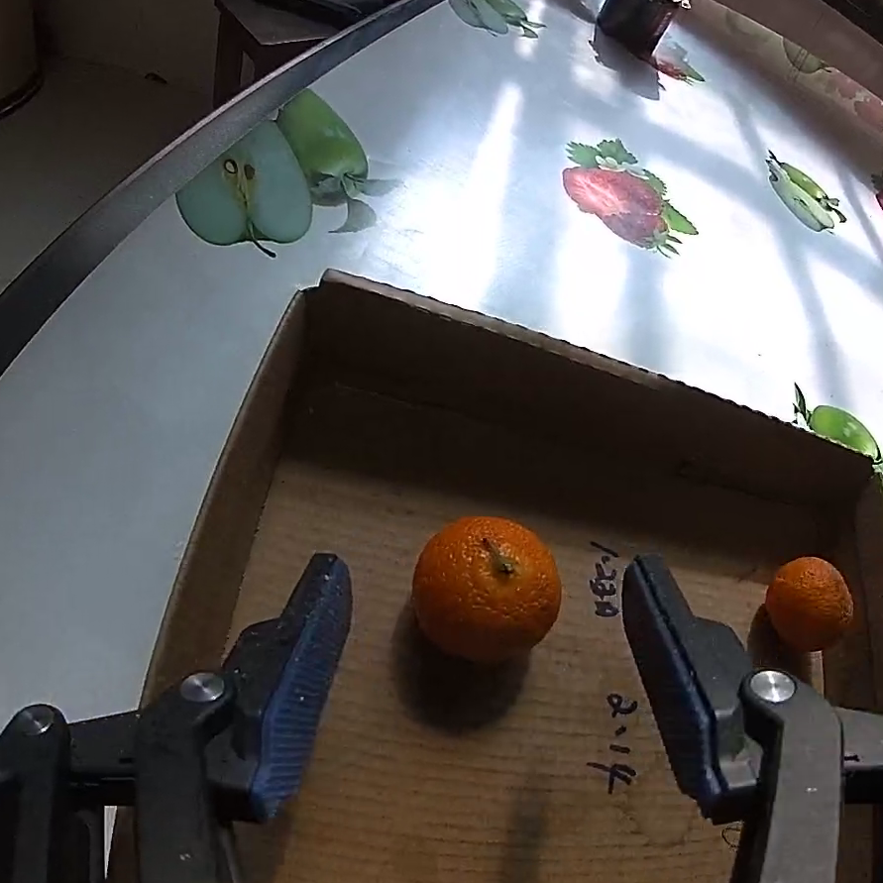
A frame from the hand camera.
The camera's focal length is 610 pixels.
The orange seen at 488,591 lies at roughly thirteen centimetres from the camera.
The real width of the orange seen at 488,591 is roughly three centimetres.
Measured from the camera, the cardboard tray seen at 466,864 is twelve centimetres away.
